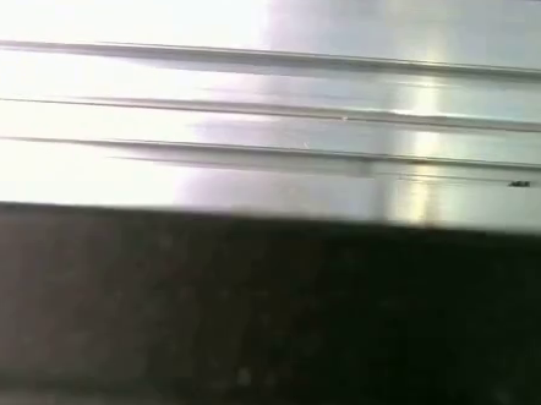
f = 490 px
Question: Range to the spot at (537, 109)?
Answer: 21.0 cm

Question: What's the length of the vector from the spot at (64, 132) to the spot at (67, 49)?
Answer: 3.5 cm

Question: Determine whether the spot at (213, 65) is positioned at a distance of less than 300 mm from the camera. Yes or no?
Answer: yes

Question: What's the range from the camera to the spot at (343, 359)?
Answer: 19.1 cm

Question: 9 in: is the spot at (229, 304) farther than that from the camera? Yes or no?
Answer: no

